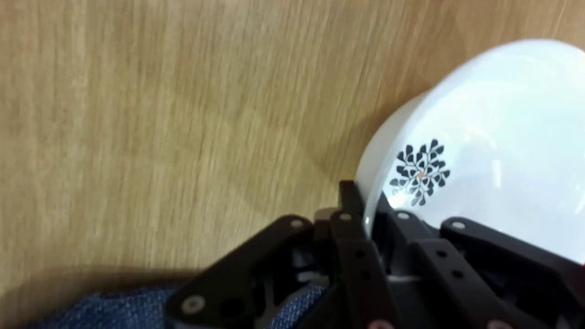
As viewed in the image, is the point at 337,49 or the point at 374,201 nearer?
the point at 374,201

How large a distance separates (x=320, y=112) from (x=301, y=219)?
0.245 feet

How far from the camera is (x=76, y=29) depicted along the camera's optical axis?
0.136 m

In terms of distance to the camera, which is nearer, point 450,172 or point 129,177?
point 129,177

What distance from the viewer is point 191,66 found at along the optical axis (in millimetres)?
153

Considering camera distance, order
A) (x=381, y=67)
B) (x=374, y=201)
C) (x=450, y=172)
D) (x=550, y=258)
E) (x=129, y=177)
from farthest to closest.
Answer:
1. (x=450, y=172)
2. (x=381, y=67)
3. (x=129, y=177)
4. (x=374, y=201)
5. (x=550, y=258)

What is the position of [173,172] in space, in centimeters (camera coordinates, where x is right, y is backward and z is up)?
(-6.0, -16.6, -0.3)

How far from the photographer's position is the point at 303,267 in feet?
0.395

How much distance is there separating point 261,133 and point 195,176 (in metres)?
0.040

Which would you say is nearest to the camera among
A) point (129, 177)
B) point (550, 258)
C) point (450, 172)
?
point (550, 258)

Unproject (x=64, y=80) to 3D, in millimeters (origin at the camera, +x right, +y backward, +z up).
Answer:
(-97, -140, 36)

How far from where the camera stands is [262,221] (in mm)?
189

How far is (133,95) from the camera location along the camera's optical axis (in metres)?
0.150

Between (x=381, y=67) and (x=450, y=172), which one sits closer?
(x=381, y=67)

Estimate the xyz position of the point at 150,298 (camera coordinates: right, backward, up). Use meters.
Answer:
(-0.074, -0.170, -0.067)

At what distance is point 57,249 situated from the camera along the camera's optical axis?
16.1cm

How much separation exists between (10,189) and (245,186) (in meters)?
0.103

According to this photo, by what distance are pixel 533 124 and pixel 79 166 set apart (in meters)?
0.229

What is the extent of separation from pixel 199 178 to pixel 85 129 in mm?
54

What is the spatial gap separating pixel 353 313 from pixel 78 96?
14.1cm

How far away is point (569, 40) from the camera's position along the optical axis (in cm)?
21.4

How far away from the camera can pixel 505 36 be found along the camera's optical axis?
199 millimetres

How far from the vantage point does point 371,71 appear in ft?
0.590
